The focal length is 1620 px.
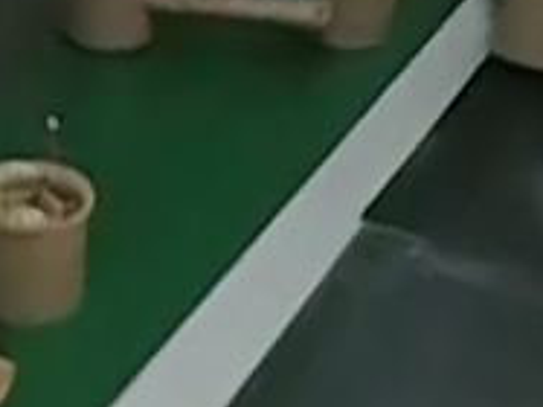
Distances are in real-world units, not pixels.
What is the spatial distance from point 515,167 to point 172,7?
21.6 centimetres

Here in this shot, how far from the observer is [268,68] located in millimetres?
950

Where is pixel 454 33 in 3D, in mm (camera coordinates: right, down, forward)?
(103, -96, 933)

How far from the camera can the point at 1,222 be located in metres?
0.696

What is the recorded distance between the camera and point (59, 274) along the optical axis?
69.0 centimetres

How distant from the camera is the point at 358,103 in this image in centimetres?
93.7

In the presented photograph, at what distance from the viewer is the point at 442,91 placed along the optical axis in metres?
0.918

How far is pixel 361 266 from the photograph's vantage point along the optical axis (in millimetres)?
754

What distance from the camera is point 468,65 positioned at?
927mm

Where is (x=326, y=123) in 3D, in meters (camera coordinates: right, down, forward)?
(0.031, -0.045, 0.931)

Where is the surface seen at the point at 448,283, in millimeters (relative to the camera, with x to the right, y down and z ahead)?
(78, 36, 733)

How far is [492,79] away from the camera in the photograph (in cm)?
92.7

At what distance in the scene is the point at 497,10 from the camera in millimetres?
995

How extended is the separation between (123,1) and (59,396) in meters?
0.306

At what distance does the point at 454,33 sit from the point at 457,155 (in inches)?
2.77
